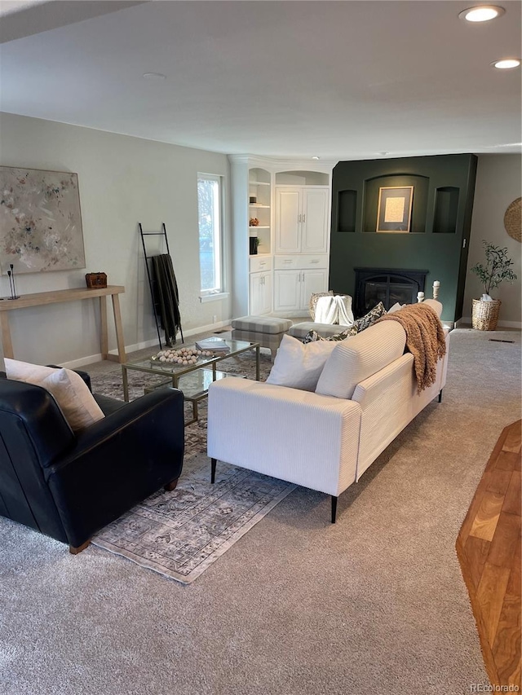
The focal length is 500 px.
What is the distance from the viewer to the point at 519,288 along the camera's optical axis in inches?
286

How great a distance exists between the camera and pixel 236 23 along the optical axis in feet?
7.16

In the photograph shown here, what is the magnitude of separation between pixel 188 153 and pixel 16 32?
4642mm

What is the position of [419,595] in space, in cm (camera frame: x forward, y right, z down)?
(204, 65, 102)

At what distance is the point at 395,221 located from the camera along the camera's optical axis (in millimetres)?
7668

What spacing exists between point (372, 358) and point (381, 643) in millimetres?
1316

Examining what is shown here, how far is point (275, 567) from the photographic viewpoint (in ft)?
7.22

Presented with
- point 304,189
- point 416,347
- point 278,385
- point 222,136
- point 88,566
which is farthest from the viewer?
point 304,189

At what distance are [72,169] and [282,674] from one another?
15.3 feet

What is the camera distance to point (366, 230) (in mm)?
7961

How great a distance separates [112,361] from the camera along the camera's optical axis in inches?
211

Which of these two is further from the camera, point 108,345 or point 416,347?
point 108,345

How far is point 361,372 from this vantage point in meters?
2.55

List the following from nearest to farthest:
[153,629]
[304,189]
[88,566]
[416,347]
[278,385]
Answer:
[153,629] < [88,566] < [278,385] < [416,347] < [304,189]

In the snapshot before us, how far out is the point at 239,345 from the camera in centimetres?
465

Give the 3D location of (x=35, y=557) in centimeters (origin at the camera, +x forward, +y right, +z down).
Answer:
(227, -103, 96)

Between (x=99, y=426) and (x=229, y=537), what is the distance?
814 millimetres

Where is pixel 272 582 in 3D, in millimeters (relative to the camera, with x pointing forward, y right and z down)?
(2115, 47, 996)

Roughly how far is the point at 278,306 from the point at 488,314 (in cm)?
313

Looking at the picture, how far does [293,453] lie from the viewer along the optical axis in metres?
2.50

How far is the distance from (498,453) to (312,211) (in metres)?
5.52

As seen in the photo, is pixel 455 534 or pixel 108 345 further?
pixel 108 345
